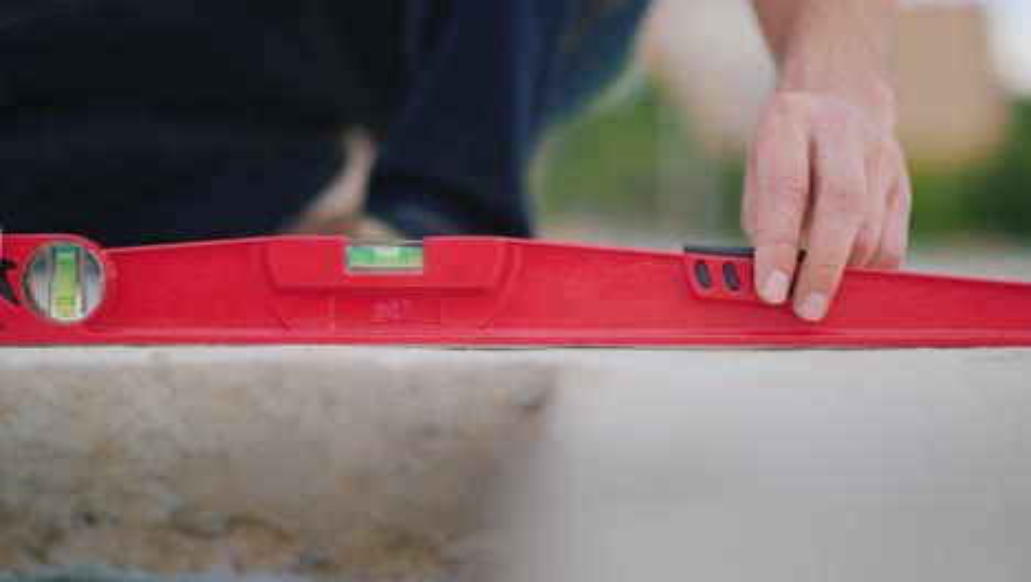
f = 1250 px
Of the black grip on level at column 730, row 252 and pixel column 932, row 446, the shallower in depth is pixel column 932, row 446.
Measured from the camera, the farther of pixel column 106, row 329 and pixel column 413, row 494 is pixel column 106, row 329.
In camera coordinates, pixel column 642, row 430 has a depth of 50.2 cm.
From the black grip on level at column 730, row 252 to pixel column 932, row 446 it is 14.1 cm.
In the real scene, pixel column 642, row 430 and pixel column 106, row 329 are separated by 26.5 cm, point to point.
